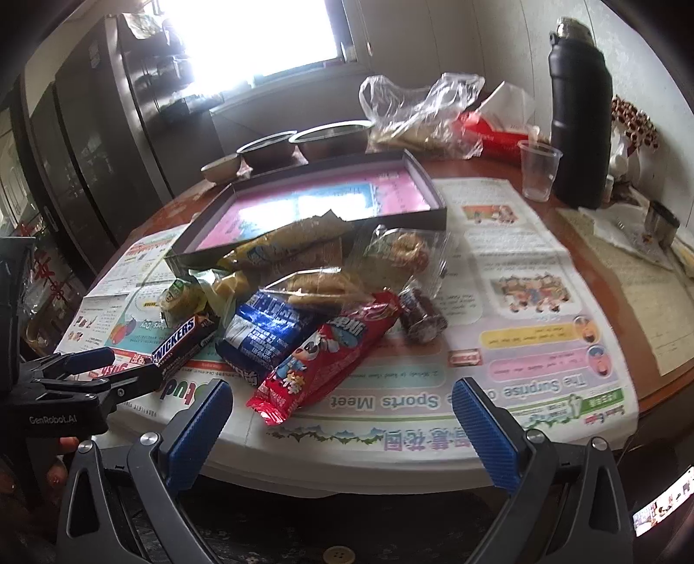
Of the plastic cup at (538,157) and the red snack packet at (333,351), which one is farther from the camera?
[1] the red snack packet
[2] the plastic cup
[2] the plastic cup

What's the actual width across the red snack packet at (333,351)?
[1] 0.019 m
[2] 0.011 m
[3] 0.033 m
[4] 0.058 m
[3] 0.033 m

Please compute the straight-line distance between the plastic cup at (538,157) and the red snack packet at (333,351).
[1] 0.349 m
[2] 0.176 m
[1] 0.349 m

